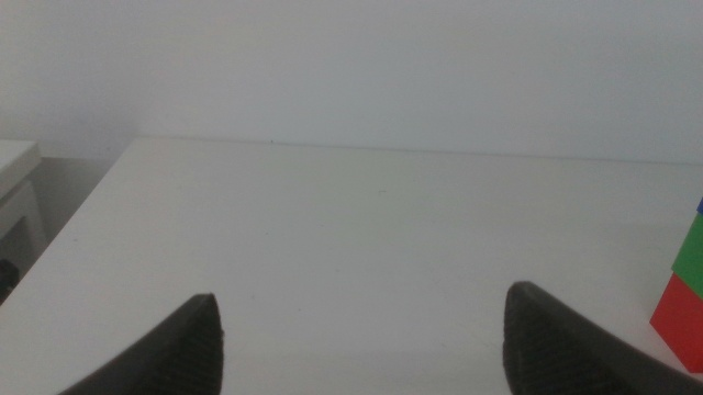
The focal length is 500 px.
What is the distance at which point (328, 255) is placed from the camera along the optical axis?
439mm

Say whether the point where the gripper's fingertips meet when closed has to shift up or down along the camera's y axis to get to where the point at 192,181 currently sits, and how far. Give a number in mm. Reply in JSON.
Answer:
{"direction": "up", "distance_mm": 49}

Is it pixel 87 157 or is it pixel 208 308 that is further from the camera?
pixel 87 157

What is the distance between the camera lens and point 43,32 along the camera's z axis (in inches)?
22.21

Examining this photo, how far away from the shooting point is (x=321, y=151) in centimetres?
63.9

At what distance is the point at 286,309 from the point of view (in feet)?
1.223

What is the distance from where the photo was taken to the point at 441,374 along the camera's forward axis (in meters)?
0.328

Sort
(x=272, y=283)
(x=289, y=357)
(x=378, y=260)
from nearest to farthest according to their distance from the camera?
1. (x=289, y=357)
2. (x=272, y=283)
3. (x=378, y=260)

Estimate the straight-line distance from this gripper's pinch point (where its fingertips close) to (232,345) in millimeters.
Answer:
248

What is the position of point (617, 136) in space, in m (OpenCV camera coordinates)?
(0.340, -0.083, 0.651)

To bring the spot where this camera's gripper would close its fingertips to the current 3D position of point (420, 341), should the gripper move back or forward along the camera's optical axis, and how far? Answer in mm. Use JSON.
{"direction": "forward", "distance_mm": 234}

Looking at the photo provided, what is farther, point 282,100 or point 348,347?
point 282,100

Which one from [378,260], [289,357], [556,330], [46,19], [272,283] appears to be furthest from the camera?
[46,19]

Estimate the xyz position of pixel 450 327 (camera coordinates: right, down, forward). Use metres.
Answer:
(0.069, 0.094, 0.368)

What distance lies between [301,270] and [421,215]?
153 mm

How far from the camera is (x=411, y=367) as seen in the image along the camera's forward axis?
1.089 ft

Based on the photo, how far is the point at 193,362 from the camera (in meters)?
0.099

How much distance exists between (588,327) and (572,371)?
0.034 ft

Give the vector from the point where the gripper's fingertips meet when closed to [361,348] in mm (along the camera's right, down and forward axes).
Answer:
(0, 74, 225)

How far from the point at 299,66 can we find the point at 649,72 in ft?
1.398

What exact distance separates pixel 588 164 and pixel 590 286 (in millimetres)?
287

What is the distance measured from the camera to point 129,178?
21.37 inches

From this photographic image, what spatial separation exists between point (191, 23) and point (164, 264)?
297 mm

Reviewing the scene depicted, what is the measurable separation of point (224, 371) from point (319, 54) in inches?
15.37

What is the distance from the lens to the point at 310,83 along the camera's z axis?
0.604 metres

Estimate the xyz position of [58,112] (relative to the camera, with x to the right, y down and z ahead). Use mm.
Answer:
(-366, -108, 613)
